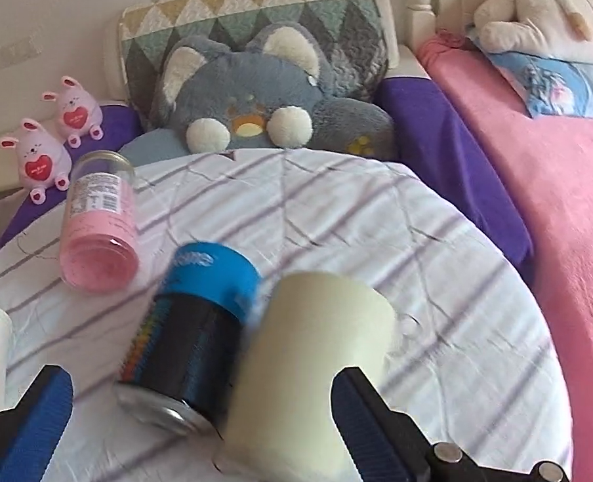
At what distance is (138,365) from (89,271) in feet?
0.441

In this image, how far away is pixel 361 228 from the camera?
342 mm

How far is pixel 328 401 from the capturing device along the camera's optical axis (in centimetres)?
18.1

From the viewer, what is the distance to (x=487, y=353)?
250mm

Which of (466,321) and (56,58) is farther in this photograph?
(56,58)

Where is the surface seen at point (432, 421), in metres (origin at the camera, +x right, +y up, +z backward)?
(0.089, -0.106, -0.221)

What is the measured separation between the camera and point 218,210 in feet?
1.230

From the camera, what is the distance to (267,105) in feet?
2.763

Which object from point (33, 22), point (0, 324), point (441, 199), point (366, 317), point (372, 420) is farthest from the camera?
point (33, 22)

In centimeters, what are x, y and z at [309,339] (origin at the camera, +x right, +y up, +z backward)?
(0.8, -4.8, -19.6)

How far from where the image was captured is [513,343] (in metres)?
0.254

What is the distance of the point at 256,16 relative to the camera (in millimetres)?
892

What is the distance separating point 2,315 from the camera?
0.254 metres

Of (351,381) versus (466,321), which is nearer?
(351,381)

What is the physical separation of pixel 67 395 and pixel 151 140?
850mm

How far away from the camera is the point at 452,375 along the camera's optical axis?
242 millimetres

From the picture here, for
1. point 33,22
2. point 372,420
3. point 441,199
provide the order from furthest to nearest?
point 33,22 > point 441,199 > point 372,420

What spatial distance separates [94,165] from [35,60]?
1.140 metres

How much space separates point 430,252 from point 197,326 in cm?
19.5

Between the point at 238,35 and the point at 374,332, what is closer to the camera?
the point at 374,332

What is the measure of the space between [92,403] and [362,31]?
0.959m

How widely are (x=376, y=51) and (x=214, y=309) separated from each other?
880 millimetres

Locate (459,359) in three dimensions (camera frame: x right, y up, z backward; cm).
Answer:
(11.3, -7.6, -25.0)
